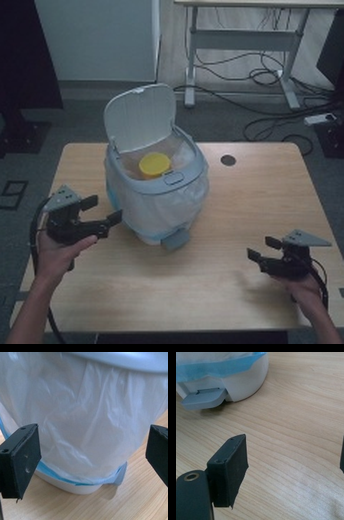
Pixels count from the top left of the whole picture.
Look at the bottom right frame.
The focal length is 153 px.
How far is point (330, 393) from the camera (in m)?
0.232
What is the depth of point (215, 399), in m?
0.222
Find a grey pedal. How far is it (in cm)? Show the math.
Location: (202, 397)
Edges: (181, 402), (225, 396)
Size in the image = sqrt((225 - 181)^2 + (402 - 396)^2) = 44 px
Real size: about 7.0 cm
Distance = focal length * real size / size in the image = 153 * 7.0 / 44 = 24.3 cm
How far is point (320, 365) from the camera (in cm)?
29.6
